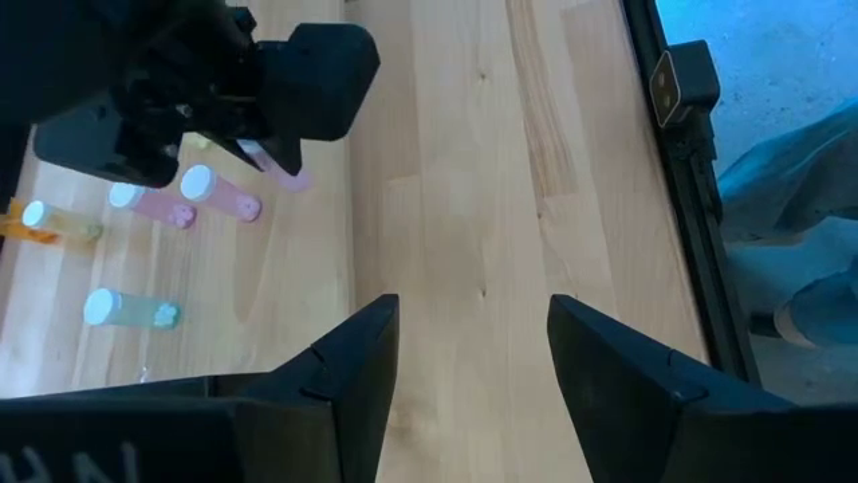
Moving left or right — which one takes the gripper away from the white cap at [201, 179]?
Right.
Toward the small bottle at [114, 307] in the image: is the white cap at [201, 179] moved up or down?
Down.
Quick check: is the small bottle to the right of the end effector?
No.
